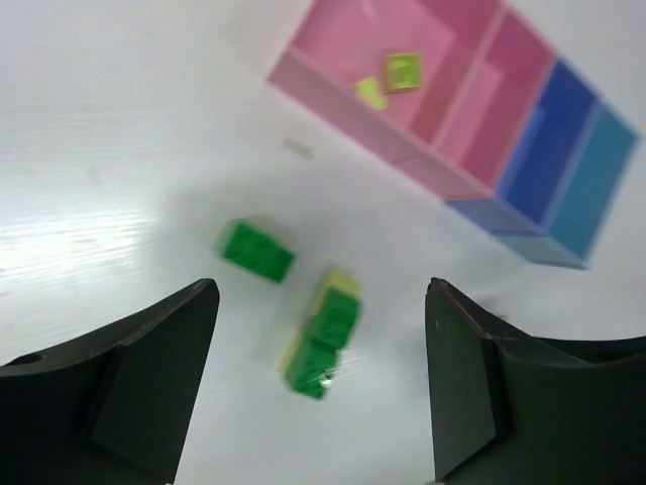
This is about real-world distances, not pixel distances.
A straight line from the spot at pixel <465, 292> to the spot at pixel <477, 37> would be 263 millimetres long.
distance from the spot at pixel <564, 39> to the spot at pixel <363, 269> is roughly 386 millimetres
In the depth comparison of the spot at pixel <363, 269> and the spot at pixel <564, 39>, the closer one is the spot at pixel <363, 269>.
The spot at pixel <278, 465> and the spot at pixel <517, 146> sit about 435 millimetres from each other.
Checking the spot at pixel <517, 146> against the spot at pixel <477, 37>, the farther from the camera turns out to be the spot at pixel <517, 146>.
The z-distance from the camera to the spot at pixel <163, 105> is 332 millimetres.
